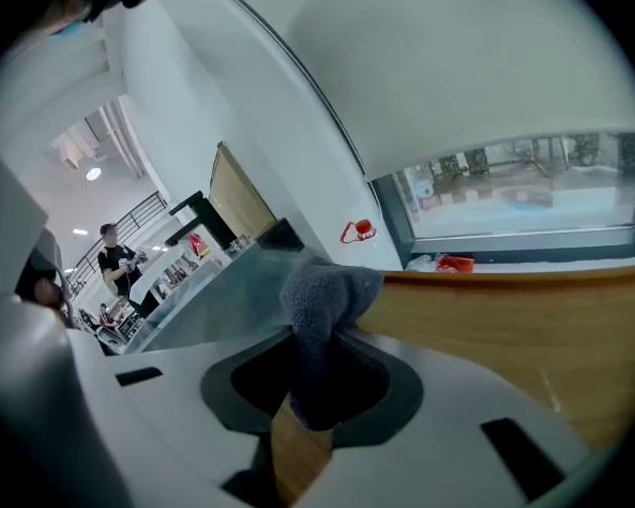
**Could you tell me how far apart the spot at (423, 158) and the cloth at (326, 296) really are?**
about 13.6 inches

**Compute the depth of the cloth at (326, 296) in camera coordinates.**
about 3.9 inches

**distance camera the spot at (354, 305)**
about 4.3 inches

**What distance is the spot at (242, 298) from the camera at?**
about 8.3 inches

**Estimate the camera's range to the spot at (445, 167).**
about 19.5 inches

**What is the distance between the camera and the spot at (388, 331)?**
about 6.5 inches

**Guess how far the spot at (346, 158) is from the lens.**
about 14.4 inches

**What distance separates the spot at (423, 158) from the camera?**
about 10.3 inches

